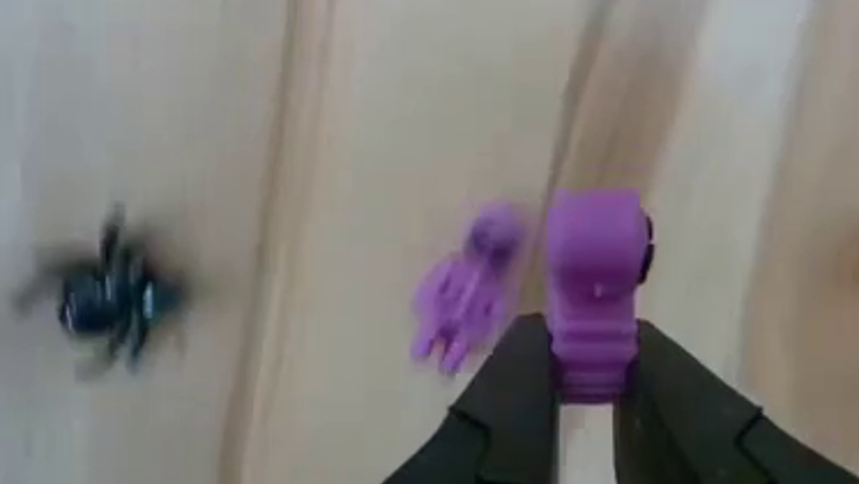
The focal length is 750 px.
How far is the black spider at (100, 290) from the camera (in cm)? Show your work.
Physical size ≈ 2.3 cm
Edge pixels: (68, 258), (148, 338)
Size in pixels = √((148 − 68)² + (338 − 258)²) = 113 px
Distance = focal length × physical size ÷ size in pixels = 750 × 2.3 ÷ 113 = 15.3 cm
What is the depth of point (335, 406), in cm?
15.5
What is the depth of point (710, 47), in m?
0.143
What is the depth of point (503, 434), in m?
0.071
